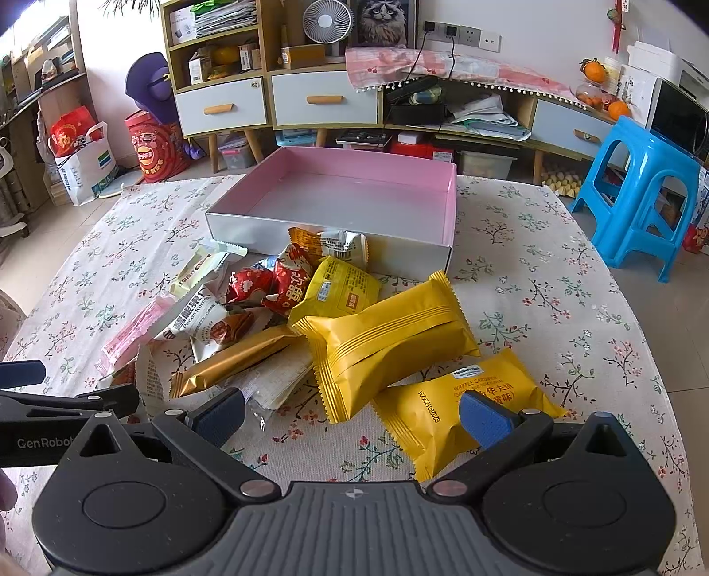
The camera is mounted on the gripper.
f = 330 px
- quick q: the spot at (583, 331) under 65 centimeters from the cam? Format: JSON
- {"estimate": true}
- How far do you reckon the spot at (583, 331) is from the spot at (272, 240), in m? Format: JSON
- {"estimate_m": 0.323}
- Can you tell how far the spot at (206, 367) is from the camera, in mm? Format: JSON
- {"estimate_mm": 206}
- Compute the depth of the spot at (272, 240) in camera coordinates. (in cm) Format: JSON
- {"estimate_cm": 31.8}
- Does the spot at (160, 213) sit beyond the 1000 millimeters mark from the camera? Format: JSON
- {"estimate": false}
